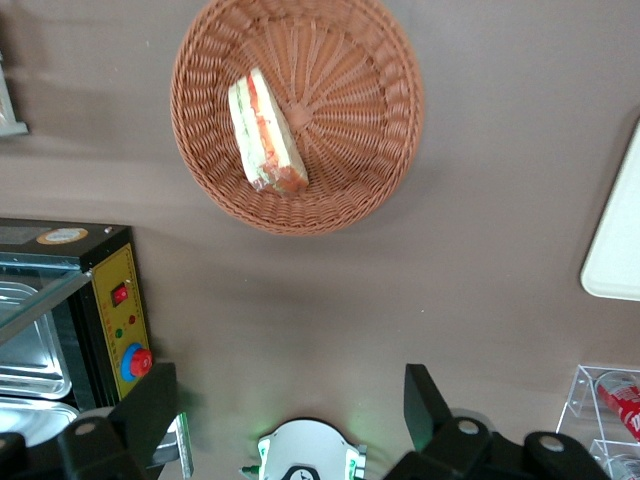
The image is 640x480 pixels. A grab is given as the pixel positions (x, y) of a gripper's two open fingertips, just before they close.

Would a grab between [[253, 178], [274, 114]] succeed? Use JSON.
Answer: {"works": false, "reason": "slips"}

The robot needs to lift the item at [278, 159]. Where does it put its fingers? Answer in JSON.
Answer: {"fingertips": [[236, 163], [292, 130]]}

